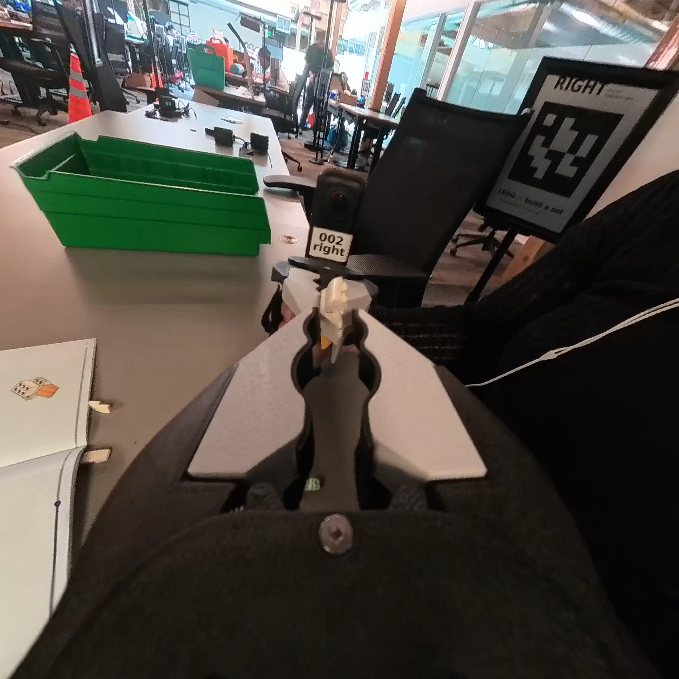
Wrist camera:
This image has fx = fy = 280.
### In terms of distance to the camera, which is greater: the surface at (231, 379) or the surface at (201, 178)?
the surface at (201, 178)

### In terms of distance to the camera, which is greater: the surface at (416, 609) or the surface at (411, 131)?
the surface at (411, 131)

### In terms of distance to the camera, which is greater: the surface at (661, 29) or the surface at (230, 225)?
the surface at (661, 29)

